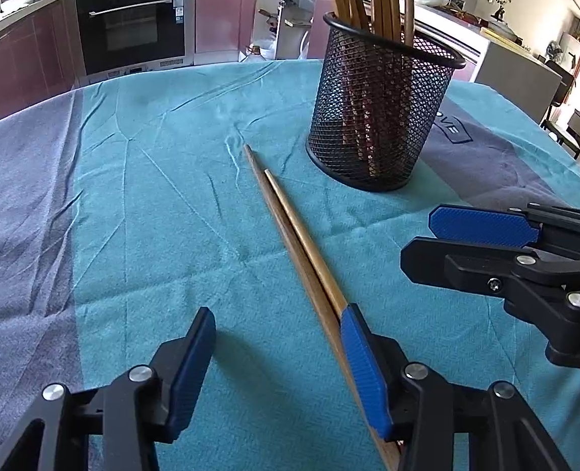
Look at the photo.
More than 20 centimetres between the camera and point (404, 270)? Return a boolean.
False

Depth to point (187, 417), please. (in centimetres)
7 centimetres.

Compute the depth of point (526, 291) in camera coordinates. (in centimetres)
7 centimetres.

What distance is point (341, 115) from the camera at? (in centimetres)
17 centimetres.

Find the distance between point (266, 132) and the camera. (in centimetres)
22 centimetres.

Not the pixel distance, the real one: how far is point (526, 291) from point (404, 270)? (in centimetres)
5 centimetres.

